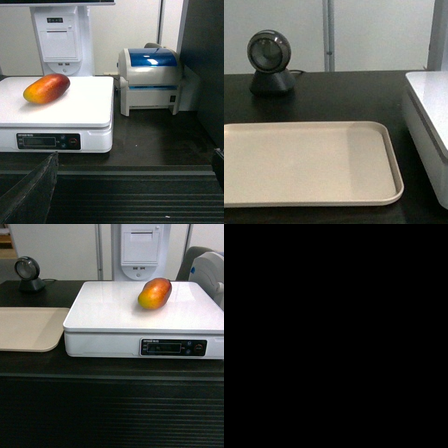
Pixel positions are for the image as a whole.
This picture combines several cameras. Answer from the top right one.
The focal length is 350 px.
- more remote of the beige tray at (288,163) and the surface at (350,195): The beige tray at (288,163).
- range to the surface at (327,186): 45.4cm.
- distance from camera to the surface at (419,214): 40.1cm.
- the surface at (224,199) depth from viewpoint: 43.4cm.
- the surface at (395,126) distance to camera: 61.3cm.
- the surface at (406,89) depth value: 58.4cm.
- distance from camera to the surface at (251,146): 55.9cm.
